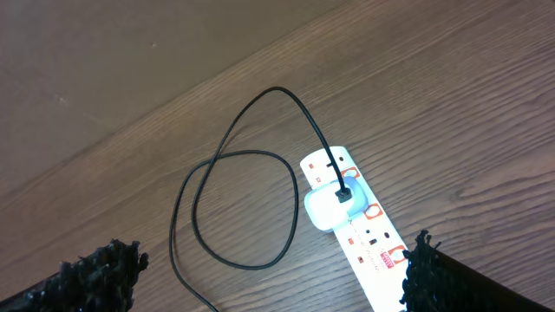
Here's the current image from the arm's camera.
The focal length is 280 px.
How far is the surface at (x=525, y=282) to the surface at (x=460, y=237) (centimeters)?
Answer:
6.6 cm
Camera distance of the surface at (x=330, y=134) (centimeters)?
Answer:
42.3 cm
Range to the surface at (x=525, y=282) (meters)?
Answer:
0.287 m
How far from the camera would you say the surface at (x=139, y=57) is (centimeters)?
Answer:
46.9 cm
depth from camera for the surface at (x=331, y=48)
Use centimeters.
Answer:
48.5 cm
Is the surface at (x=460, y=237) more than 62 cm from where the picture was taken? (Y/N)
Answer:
N
